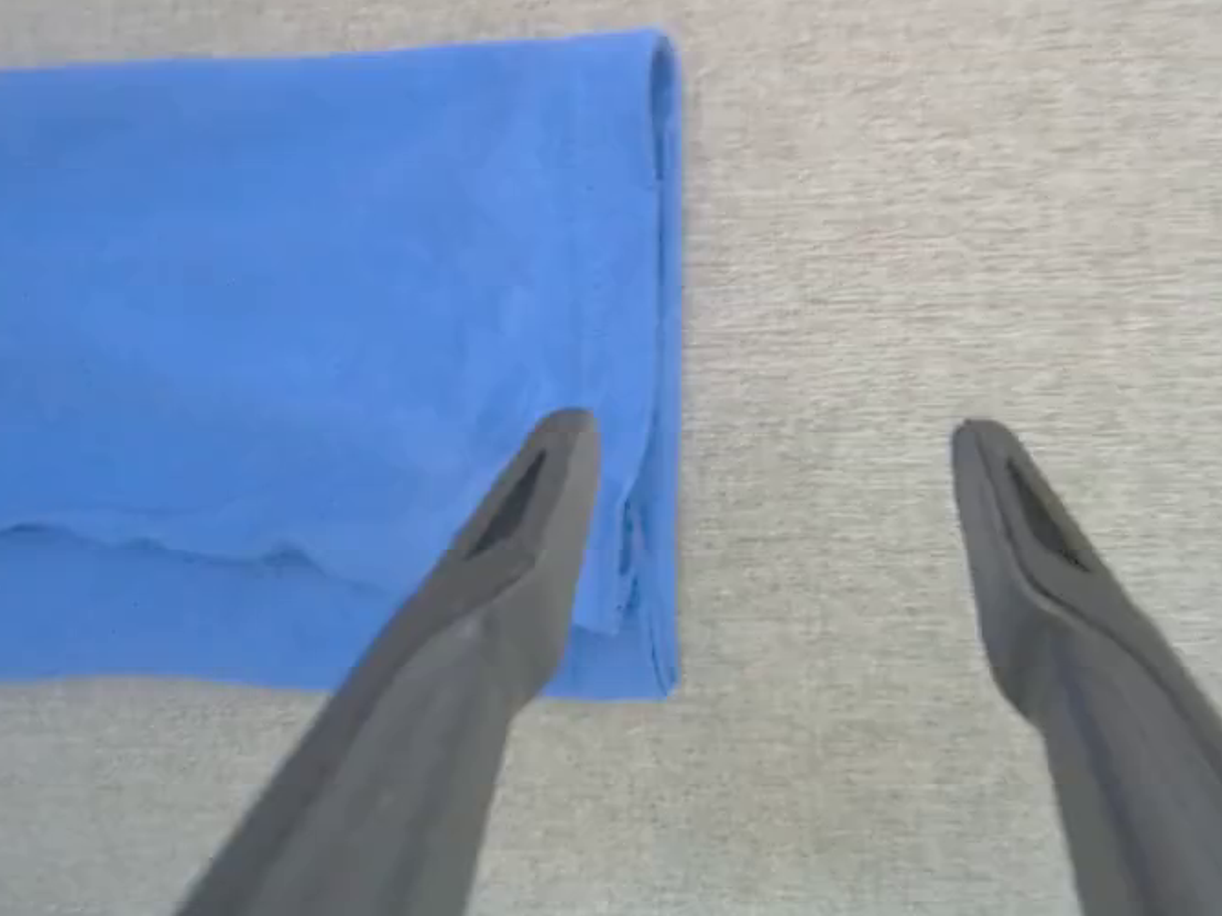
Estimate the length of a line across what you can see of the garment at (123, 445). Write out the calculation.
Real size ≈ 13.1 cm
Opposite edges: (123, 65), (123, 673)
Size in the image = 673 − 65 = 608 px
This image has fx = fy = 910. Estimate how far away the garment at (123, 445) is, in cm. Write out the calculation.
Distance = focal length × real size / size in the image = 910 × 13.1 / 608 = 19.6 cm
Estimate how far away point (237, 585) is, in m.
0.189
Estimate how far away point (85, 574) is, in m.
0.192
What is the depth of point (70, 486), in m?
0.186
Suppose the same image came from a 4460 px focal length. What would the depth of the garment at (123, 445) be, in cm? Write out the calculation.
Distance = focal length × real size / size in the image = 4460 × 13.1 / 608 = 96.1 cm
